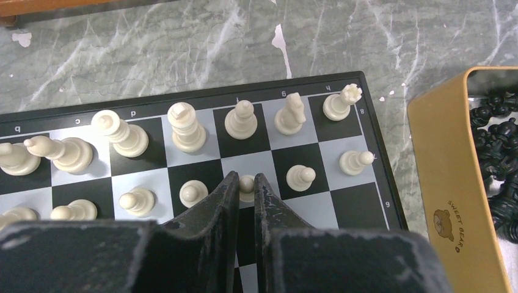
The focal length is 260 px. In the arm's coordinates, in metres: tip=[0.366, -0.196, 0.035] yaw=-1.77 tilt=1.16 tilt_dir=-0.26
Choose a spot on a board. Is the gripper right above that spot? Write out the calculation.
Board: pixel (346, 201)
Going straight down, the gripper lands at: (243, 185)
Gap right in the picture ≈ 0.063 m
Gap up in the picture ≈ -0.011 m
Picture right, in the arm's axes = (cos(yaw), sin(yaw)) = (cos(-1.77), sin(-1.77)) = (-0.198, -0.980)
Picture up, in the arm's axes = (-sin(yaw), cos(yaw)) = (0.980, -0.198)
Move = gap right × picture right + gap up × picture up = 0.063 × (-0.198, -0.980) + (-0.011) × (0.980, -0.198) = (-0.023, -0.060) m
Target = tip + move = (0.366, -0.196) + (-0.023, -0.060) = (0.343, -0.256) m
Distance to move = √((-0.023)² + (-0.060)²) = 0.064 m
Lined up (within 0.02 m)? 0.064 ≥ 0.02, so no
